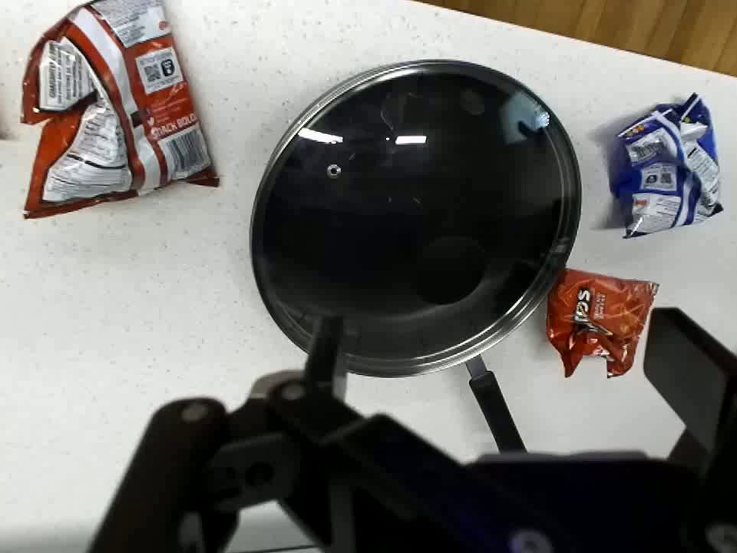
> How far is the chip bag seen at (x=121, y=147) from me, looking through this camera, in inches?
around 13.9 in
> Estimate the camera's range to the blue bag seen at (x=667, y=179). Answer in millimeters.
around 529 mm
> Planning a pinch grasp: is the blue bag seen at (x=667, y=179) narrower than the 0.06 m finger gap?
nope
